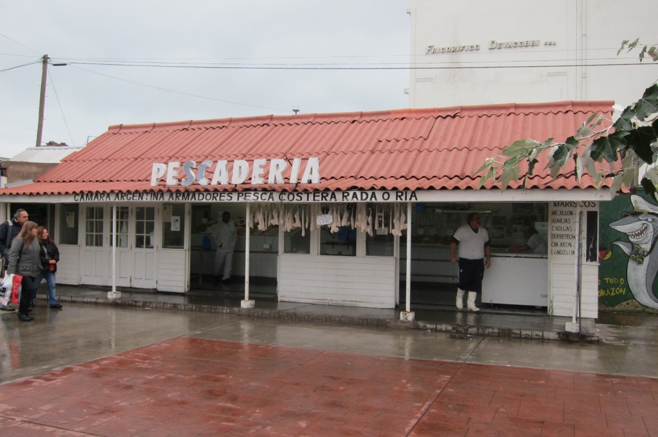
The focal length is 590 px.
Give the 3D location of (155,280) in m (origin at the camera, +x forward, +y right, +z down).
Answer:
(14.16, -4.12, 1.48)

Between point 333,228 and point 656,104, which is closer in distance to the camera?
point 656,104

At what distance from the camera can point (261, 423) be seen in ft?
18.7

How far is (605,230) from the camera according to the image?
1294 cm

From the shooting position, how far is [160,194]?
12.1m

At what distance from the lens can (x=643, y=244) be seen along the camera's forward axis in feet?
41.5

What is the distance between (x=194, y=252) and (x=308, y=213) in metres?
5.75

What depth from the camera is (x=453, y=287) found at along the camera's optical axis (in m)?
14.4

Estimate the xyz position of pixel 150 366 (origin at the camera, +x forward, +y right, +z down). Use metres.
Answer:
(7.77, -2.34, 1.94)

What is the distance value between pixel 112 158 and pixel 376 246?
7496 mm

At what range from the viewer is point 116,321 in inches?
432

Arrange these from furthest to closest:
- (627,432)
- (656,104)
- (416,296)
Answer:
1. (416,296)
2. (627,432)
3. (656,104)

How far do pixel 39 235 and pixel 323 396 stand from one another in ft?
24.9

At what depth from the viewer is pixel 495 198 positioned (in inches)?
373

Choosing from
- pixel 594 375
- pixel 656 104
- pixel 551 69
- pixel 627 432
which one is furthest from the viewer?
pixel 551 69

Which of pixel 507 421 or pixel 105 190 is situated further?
pixel 105 190

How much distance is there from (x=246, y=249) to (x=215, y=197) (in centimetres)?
118

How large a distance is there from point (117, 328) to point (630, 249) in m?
10.5

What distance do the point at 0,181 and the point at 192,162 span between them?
23.6 ft

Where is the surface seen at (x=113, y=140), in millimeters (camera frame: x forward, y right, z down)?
(16375, -5938, -2142)

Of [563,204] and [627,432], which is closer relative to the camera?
[627,432]

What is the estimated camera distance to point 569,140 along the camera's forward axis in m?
3.61

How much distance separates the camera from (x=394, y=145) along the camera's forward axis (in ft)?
40.9
